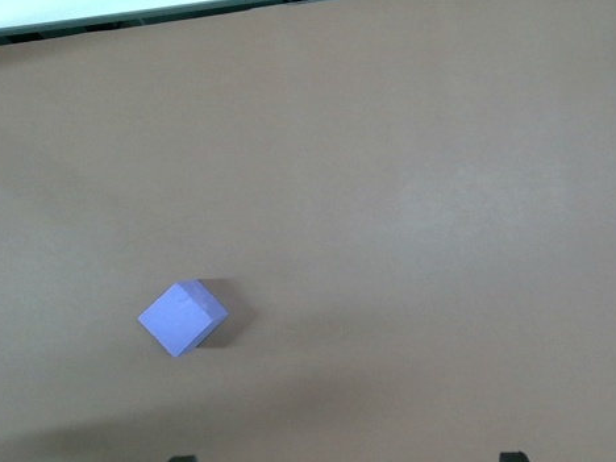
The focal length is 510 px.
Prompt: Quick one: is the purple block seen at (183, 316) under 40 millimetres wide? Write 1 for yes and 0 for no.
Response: 0

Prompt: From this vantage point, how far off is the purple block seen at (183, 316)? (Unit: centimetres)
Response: Close to 55 centimetres.

